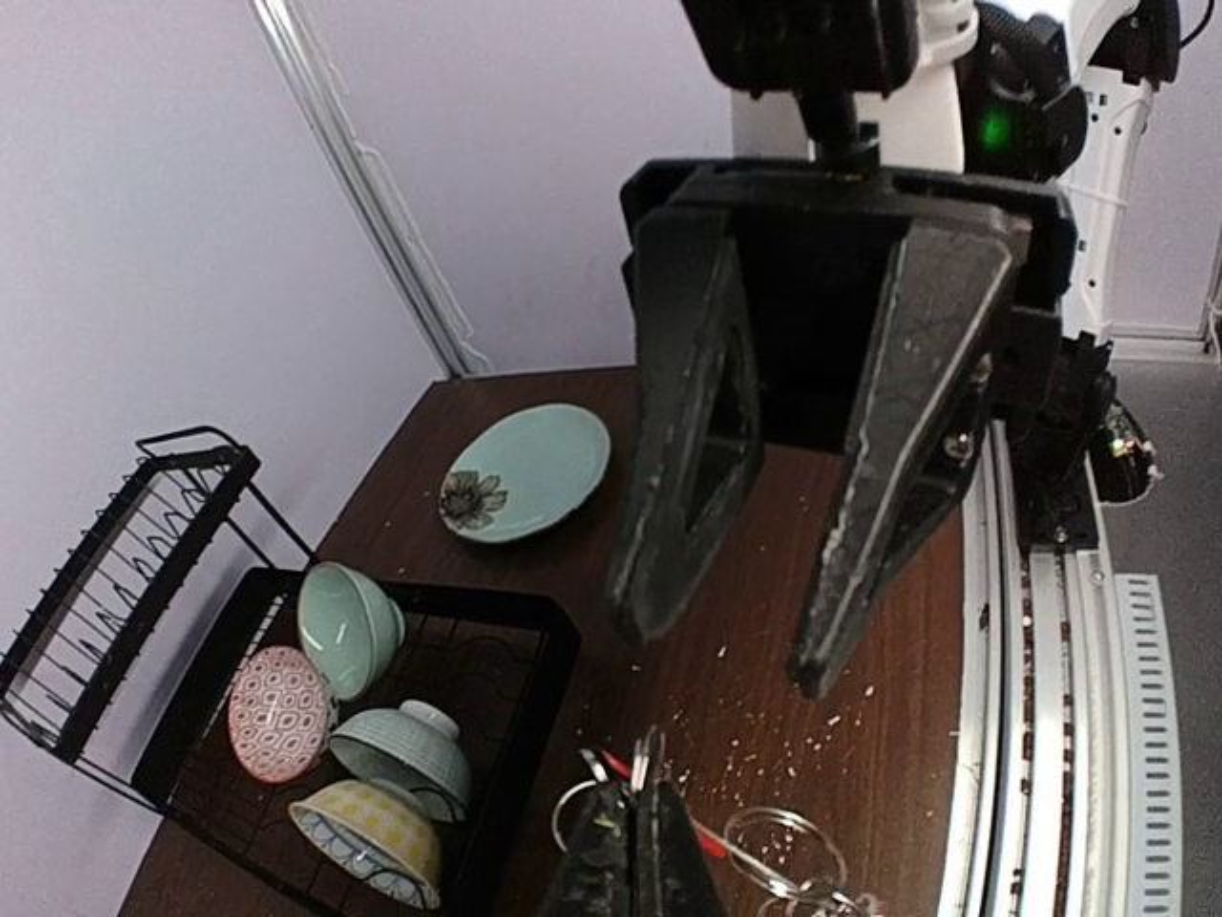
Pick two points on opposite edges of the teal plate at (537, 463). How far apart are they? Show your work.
True size ≈ 19.5 cm
Edges: (442, 515), (606, 433)
Size in pixels = √((606 - 442)² + (515 - 433)²) = 183 px
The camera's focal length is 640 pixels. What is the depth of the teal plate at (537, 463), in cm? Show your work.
Distance from the camera = focal length × true size / size in pixels = 640 × 19.5 / 183 = 68.2 cm
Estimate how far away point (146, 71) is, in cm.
45.4
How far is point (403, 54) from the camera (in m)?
0.604
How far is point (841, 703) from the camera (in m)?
0.415
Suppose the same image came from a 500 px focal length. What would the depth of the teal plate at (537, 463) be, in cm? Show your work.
Distance from the camera = focal length × true size / size in pixels = 500 × 19.5 / 183 = 53.3 cm
